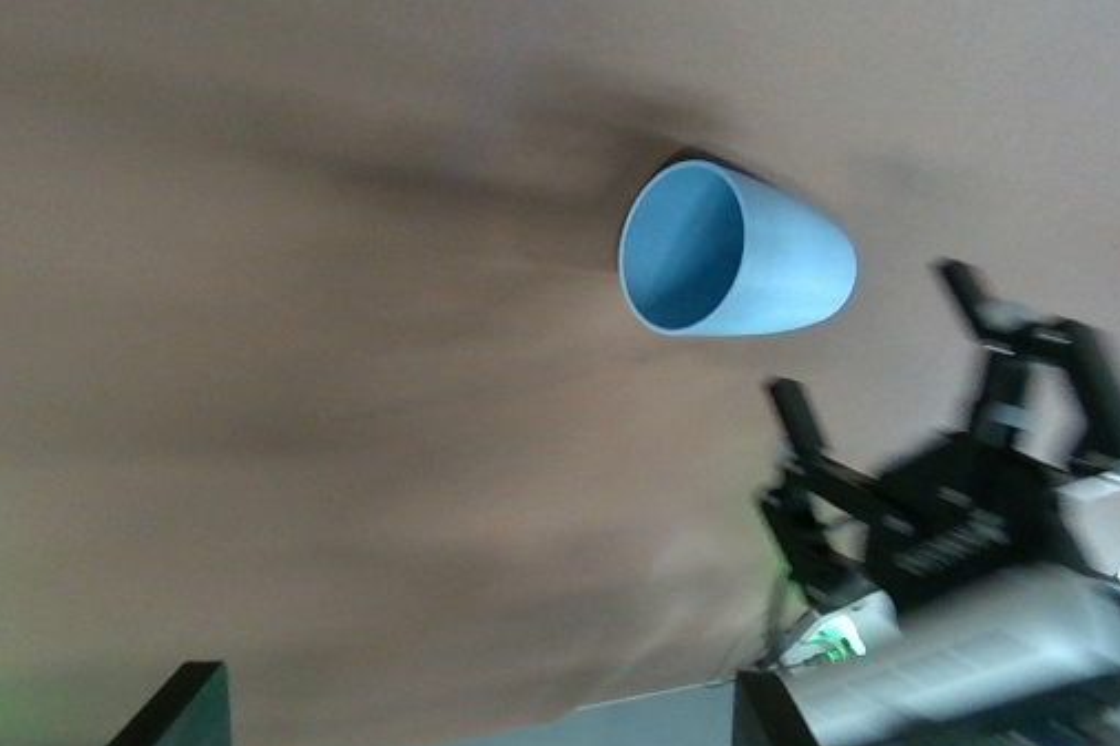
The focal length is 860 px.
A grasp on the cup seen at <722, 255> requires a jaw opening of about 0.074 m.
The depth of the cup seen at <722, 255> is 0.415 m.
